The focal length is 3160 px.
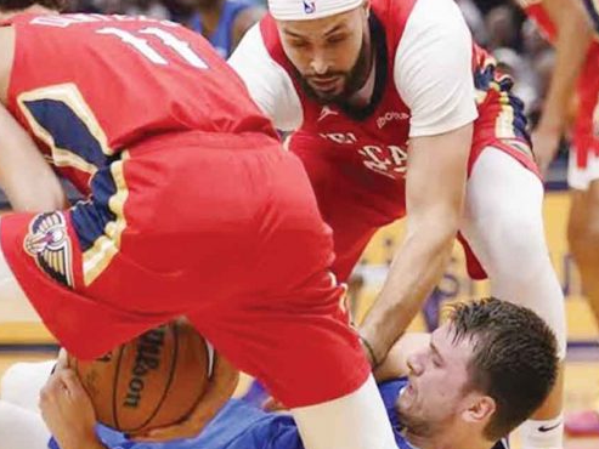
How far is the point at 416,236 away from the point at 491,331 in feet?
2.42

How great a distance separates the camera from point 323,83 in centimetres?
777

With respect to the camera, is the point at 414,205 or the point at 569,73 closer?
the point at 414,205

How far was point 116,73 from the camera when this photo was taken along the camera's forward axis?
623 cm

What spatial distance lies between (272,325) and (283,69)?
1983 mm

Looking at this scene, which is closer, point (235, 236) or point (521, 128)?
point (235, 236)

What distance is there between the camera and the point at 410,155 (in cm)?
792

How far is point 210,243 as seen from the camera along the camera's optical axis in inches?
236

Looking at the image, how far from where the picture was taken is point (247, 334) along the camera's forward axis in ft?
20.8

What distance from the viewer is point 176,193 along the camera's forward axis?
5975mm

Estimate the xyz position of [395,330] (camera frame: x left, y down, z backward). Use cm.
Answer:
(-23, 25, -745)

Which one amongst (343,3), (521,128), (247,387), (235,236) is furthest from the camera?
(247,387)

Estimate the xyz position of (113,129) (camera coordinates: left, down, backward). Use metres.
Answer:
(0.36, -0.18, -6.12)

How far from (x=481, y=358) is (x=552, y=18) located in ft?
15.3

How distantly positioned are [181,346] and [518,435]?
353cm

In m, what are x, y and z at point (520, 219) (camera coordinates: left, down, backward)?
(-0.57, -0.01, -8.21)

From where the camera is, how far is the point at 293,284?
6.24 metres

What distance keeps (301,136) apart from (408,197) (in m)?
0.96

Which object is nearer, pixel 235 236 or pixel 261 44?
pixel 235 236

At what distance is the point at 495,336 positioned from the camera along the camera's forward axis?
7.00 meters

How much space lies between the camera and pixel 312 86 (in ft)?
26.1

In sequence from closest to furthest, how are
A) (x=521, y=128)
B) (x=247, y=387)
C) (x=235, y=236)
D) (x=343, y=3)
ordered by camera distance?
(x=235, y=236)
(x=343, y=3)
(x=521, y=128)
(x=247, y=387)

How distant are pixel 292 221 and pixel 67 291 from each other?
1.50 feet
